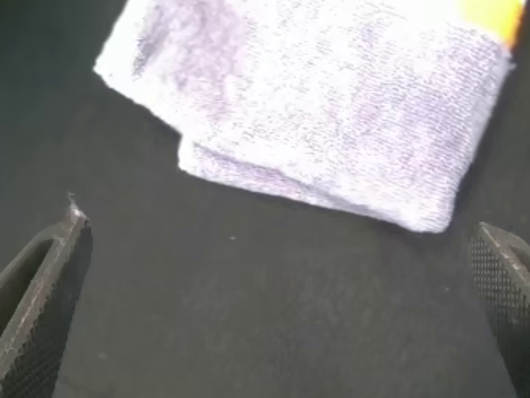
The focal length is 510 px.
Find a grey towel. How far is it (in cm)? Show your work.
Pixel: (324, 87)
Edge pixels: (115, 27), (488, 119)
Apparent size = √((488 - 115)² + (119 - 27)²) = 384 px
Real size ≈ 16.9 cm
Depth = focal length × real size / apparent size = 510 × 16.9 / 384 = 22.4 cm
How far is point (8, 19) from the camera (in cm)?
29.0
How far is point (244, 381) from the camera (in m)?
0.29
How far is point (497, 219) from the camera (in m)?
0.27
